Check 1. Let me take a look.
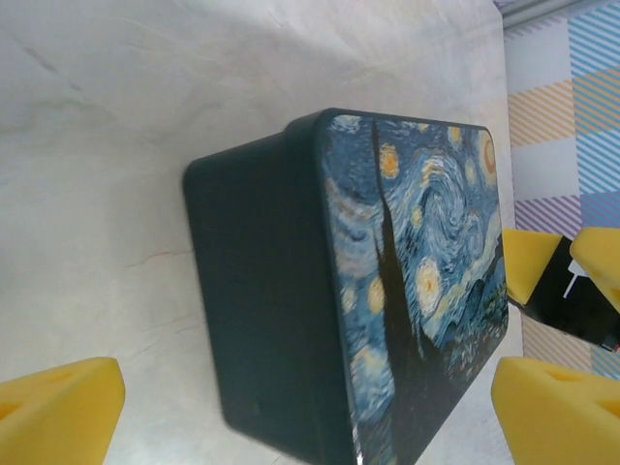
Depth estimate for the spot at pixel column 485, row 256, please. roughly 21.0 centimeters
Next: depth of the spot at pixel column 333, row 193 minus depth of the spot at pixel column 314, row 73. roughly -11.7 centimeters
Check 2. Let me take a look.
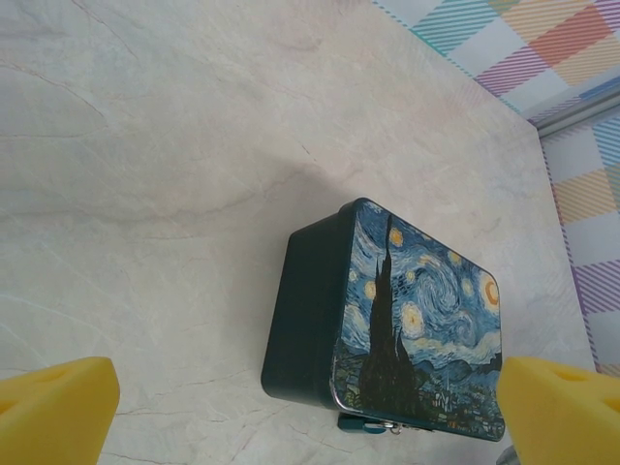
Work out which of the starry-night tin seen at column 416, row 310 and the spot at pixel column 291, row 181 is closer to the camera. the starry-night tin seen at column 416, row 310
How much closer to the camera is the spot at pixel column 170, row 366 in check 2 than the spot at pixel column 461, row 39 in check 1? 20.9 centimeters
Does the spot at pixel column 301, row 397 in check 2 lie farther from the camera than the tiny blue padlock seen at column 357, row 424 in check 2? no
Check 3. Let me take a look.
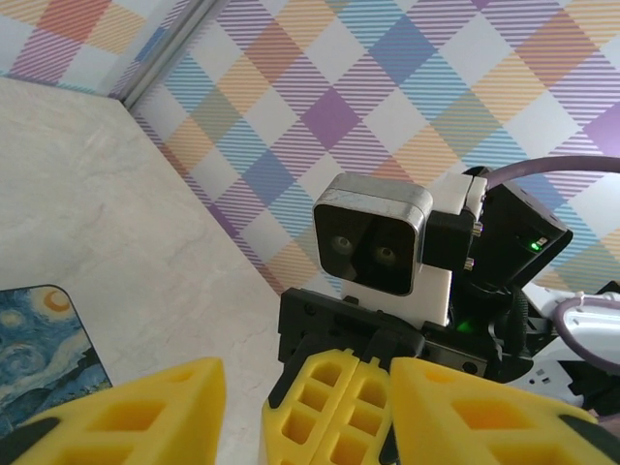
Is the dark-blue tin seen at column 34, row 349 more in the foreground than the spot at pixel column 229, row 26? yes
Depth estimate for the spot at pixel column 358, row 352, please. roughly 15.6 centimeters
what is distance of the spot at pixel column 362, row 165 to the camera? roughly 75.1 centimeters
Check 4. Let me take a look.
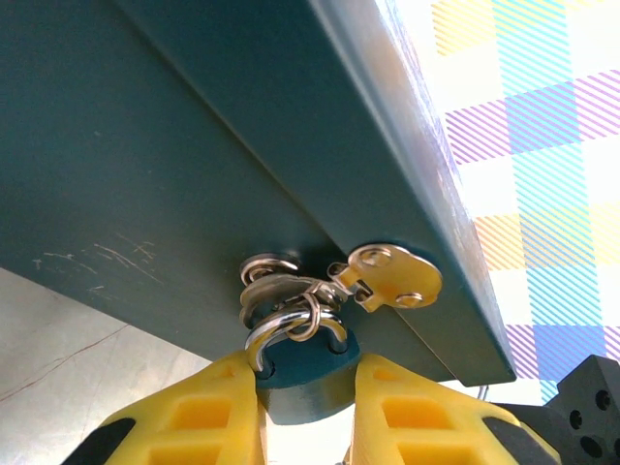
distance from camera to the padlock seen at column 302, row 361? roughly 8.1 centimeters
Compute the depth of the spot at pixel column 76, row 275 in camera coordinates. roughly 8.5 centimeters
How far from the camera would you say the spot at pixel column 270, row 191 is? roughly 6.1 centimeters
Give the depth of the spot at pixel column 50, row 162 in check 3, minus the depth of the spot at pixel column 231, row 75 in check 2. 21.3 centimeters
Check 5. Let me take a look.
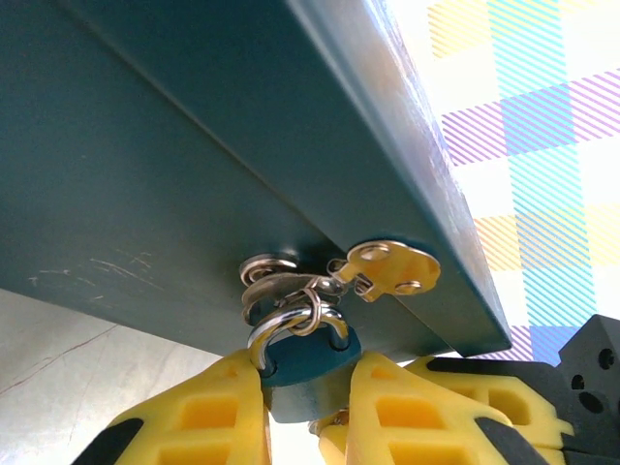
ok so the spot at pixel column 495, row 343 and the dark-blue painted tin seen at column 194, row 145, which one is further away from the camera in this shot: the spot at pixel column 495, row 343
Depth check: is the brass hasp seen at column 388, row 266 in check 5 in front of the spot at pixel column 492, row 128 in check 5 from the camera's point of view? yes
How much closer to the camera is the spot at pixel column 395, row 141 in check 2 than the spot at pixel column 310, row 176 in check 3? 35.5 centimeters
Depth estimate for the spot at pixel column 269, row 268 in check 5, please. roughly 7.8 centimeters
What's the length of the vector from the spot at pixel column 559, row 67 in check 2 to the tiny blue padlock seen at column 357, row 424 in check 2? roughly 68.9 centimeters
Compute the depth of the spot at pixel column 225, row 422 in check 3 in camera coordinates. roughly 46.1 centimeters
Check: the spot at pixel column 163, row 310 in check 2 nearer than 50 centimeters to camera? yes
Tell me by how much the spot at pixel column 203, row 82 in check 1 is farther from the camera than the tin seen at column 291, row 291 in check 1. roughly 4.7 centimeters
